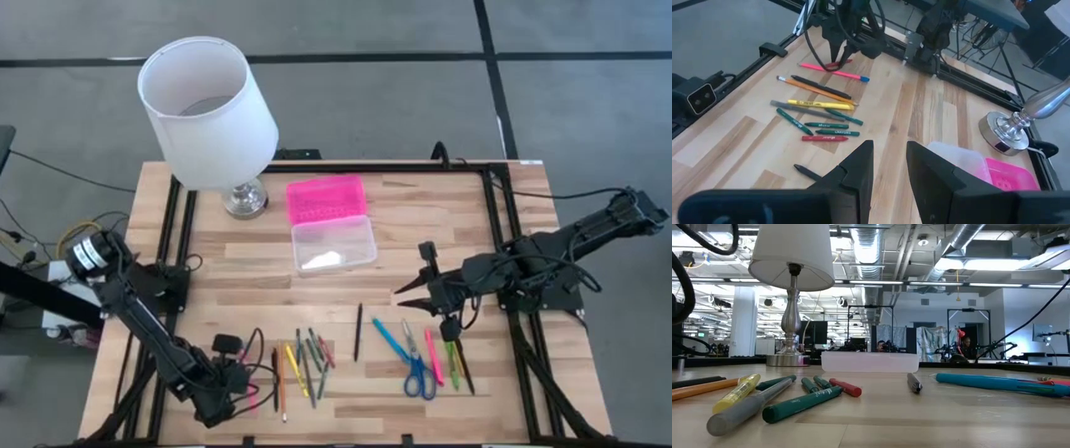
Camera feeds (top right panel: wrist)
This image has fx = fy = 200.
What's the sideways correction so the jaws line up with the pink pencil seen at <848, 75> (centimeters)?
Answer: 7.1 centimeters to the left.
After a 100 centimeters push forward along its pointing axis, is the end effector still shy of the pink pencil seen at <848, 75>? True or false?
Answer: False.
